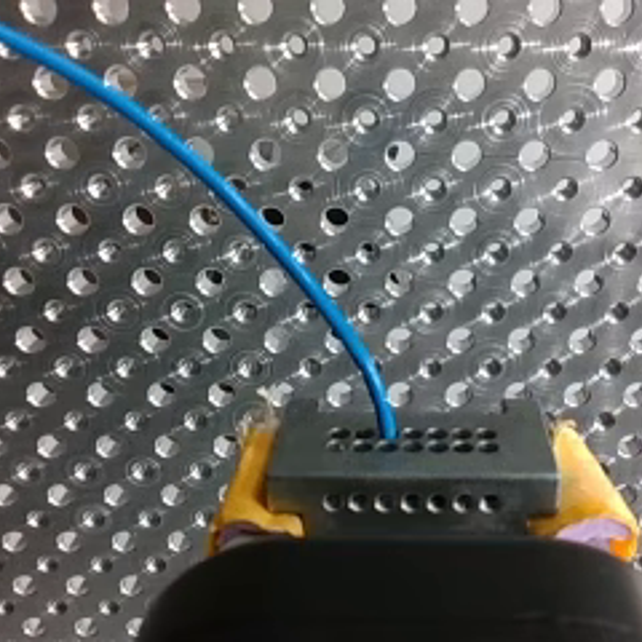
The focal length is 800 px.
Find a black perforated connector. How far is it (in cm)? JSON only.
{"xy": [456, 480], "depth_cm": 10.9}
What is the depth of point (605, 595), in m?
0.078
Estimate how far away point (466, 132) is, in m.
0.237
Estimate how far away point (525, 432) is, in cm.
11.8
